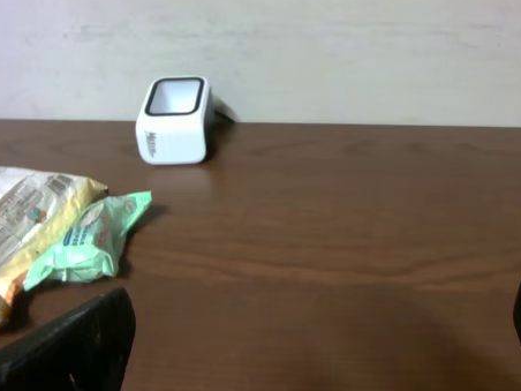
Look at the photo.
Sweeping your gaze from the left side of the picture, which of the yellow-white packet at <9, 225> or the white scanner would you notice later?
The white scanner

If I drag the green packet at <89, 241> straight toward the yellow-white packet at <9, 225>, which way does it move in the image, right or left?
Left

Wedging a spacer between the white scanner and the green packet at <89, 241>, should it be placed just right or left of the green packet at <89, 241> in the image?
Right

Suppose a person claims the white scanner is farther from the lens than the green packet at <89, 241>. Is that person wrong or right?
Right

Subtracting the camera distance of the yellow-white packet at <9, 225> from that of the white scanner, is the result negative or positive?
Positive

